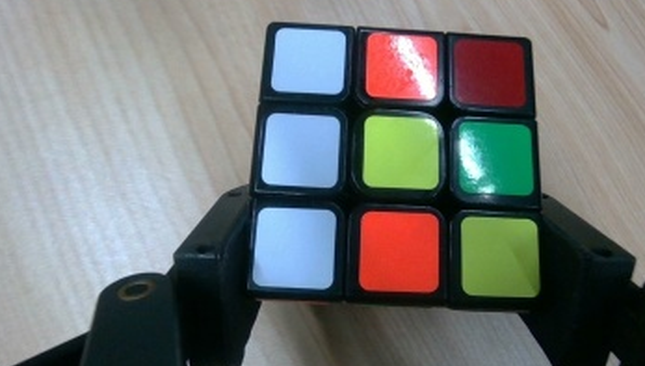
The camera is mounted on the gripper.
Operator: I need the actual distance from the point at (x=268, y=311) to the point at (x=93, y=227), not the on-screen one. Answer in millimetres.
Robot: 65 millimeters.
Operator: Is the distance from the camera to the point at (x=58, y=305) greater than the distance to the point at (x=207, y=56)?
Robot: No.
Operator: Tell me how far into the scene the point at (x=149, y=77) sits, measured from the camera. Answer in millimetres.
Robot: 154 millimeters.
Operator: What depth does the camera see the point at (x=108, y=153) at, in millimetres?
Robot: 146 millimeters.
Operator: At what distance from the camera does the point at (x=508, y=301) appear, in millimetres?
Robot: 65 millimeters.
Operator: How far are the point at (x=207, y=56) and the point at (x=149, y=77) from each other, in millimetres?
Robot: 22 millimeters.
